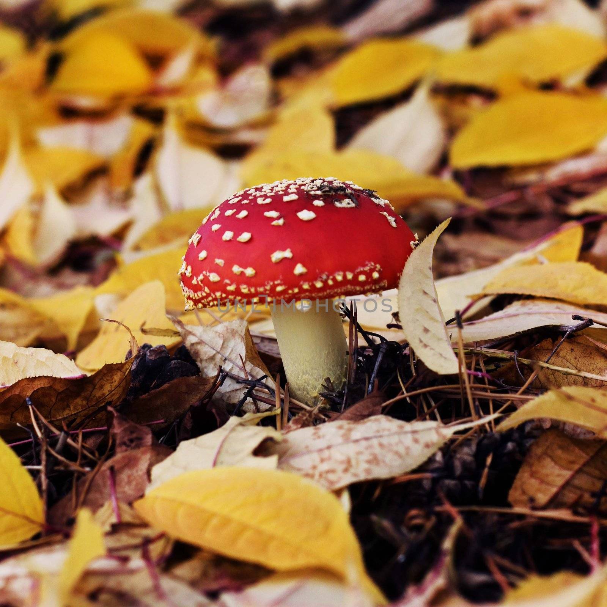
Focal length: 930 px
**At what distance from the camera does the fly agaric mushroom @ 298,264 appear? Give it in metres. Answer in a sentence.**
In camera coordinates, the fly agaric mushroom @ 298,264 has a depth of 0.292 m.

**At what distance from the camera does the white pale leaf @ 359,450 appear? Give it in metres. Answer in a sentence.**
In camera coordinates, the white pale leaf @ 359,450 has a depth of 0.281 m.

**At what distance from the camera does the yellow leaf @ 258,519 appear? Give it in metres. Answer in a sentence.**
In camera coordinates, the yellow leaf @ 258,519 has a depth of 0.253 m.

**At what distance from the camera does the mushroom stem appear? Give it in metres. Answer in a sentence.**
In camera coordinates, the mushroom stem has a depth of 0.336 m.

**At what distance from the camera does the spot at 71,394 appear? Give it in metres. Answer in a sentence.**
In camera coordinates, the spot at 71,394 has a depth of 0.323 m.

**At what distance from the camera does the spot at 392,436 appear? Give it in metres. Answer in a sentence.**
In camera coordinates, the spot at 392,436 has a depth of 0.283 m.

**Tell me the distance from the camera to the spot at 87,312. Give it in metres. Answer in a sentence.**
The camera sees the spot at 87,312 at a depth of 0.422 m.

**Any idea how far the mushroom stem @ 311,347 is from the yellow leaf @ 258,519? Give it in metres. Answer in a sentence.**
Measured in 3D, the distance from the mushroom stem @ 311,347 to the yellow leaf @ 258,519 is 0.094 m.

